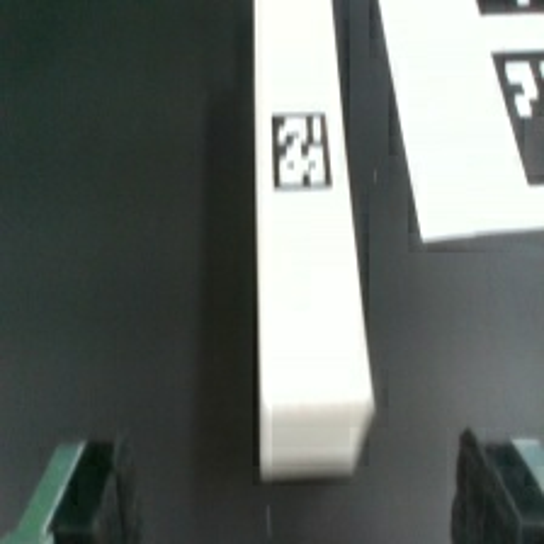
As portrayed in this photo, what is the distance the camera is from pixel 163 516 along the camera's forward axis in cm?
12.1

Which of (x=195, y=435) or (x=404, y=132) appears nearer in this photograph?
(x=195, y=435)

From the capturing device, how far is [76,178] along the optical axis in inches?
6.37

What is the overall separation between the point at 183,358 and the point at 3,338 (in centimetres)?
6.5

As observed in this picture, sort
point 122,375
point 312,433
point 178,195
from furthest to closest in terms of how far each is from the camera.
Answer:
point 178,195
point 122,375
point 312,433

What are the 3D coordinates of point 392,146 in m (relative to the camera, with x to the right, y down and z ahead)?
(0.052, -0.030, 0.171)

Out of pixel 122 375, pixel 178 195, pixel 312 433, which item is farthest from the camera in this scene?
pixel 178 195

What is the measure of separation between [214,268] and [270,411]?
0.184 feet

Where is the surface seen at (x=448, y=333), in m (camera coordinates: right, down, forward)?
(0.064, 0.014, 0.143)

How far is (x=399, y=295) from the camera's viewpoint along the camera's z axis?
14.8 centimetres

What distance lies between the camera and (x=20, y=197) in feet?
0.518

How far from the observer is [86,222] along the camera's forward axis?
0.510 feet

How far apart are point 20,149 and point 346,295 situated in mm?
145

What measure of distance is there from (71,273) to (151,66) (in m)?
0.068

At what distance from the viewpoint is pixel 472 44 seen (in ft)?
0.632

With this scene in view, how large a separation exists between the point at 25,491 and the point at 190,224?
0.075 m

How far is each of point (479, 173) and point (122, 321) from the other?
0.496 feet

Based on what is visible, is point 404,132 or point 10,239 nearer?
point 10,239

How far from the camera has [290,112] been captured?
0.130m

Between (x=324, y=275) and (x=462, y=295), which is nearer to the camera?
(x=324, y=275)

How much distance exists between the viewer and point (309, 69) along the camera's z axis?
138mm

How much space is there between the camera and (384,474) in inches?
4.97

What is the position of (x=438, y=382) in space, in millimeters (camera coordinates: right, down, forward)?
(58, 23, 137)
